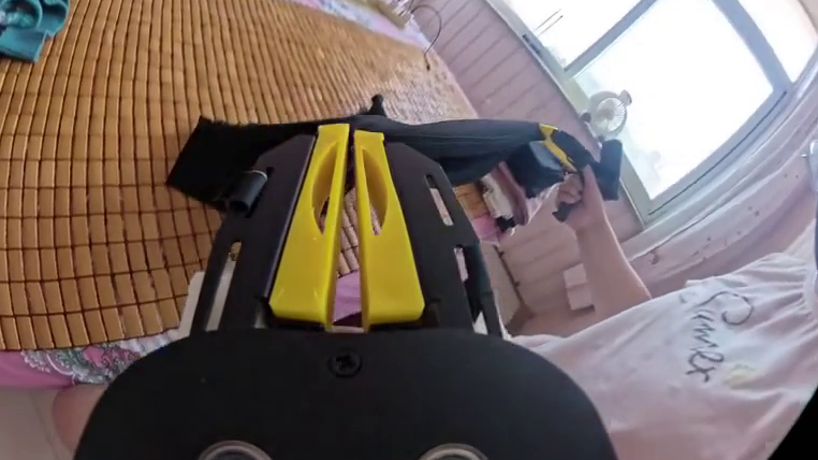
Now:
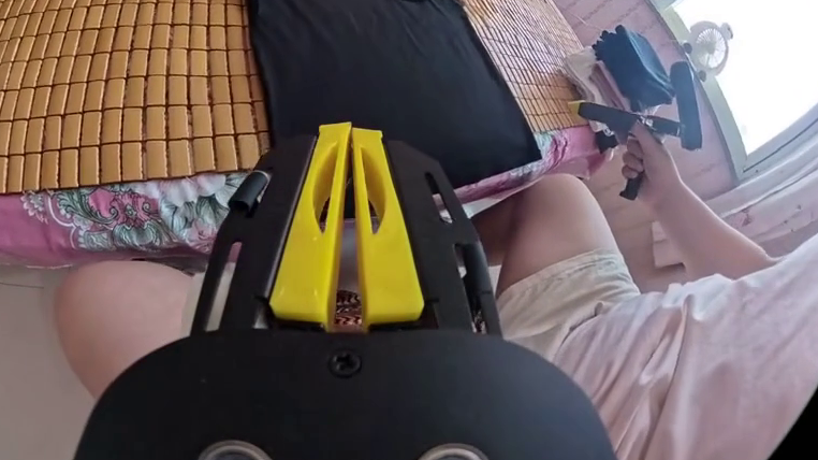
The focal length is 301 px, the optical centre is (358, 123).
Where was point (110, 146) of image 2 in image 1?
[91, 312]
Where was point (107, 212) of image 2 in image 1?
[100, 363]
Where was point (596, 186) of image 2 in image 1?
[506, 245]
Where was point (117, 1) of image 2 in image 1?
[66, 156]
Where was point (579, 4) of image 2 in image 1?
[482, 84]
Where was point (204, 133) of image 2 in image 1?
[166, 295]
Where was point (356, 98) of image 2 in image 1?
hidden
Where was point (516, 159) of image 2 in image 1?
hidden
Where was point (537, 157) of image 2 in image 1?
hidden
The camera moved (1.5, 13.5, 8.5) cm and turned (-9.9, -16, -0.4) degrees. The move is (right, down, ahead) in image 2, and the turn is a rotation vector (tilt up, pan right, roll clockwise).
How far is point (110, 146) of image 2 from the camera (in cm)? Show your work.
Match in image 1: (91, 312)
Lens distortion: too large to triangulate
Depth ≈ 22.5 cm
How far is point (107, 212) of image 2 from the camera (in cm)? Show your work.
Match in image 1: (100, 363)
Lens distortion: too large to triangulate
Depth ≈ 21.3 cm
